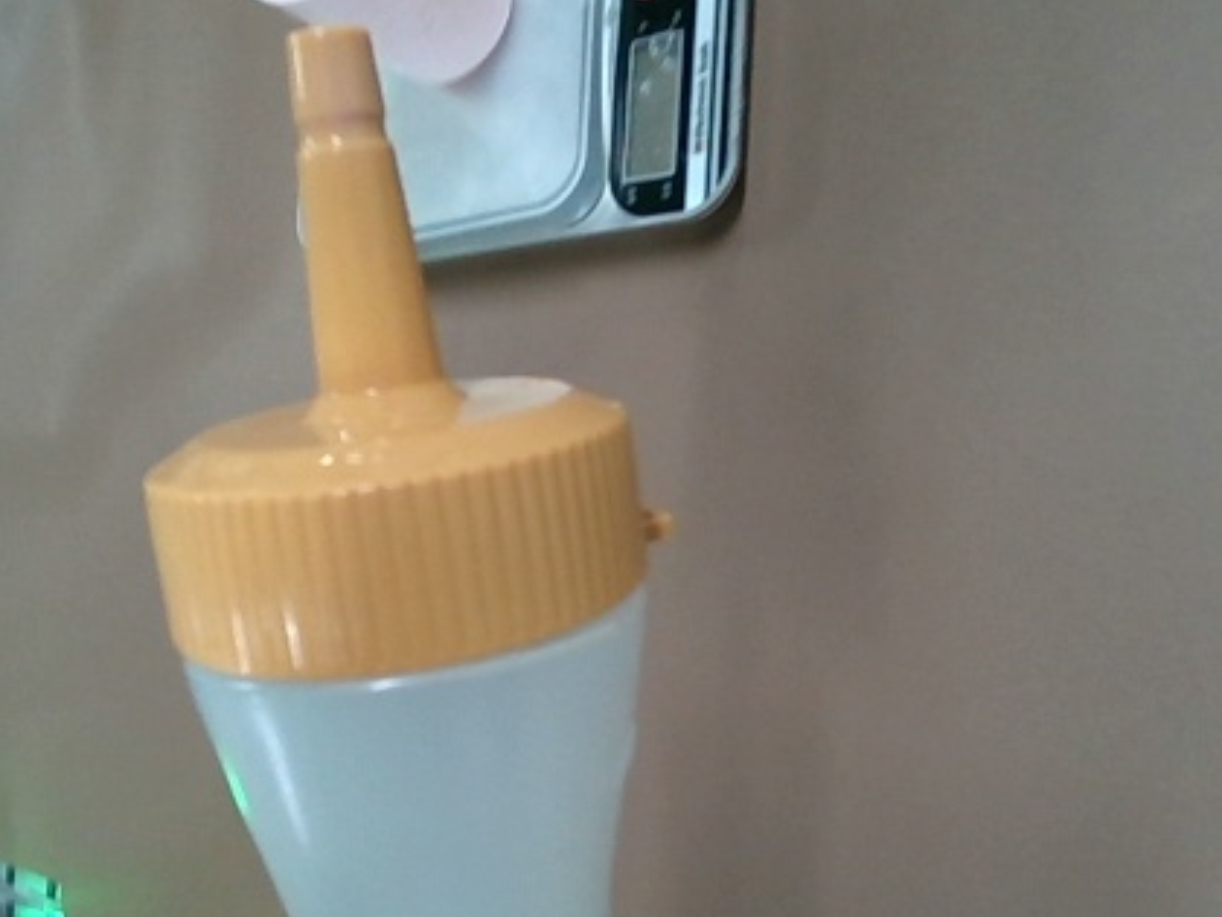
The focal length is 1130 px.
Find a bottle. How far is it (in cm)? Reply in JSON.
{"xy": [402, 557], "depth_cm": 9.0}
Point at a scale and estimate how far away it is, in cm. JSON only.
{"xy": [597, 126], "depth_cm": 42.2}
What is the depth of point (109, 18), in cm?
63.0
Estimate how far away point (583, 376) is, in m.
0.447
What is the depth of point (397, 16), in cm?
39.2
